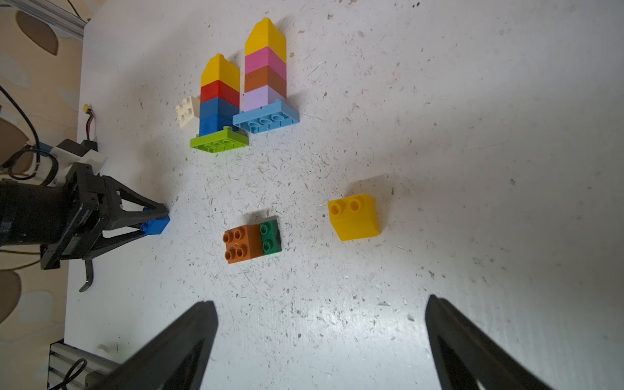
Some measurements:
If the robot picked up the yellow brick located at <352, 210>, would it need to carry it left or right to reach the orange brick located at <241, 239>?
Left
Does the orange brick located at <241, 239> measure narrower than 0.7 inches?
No
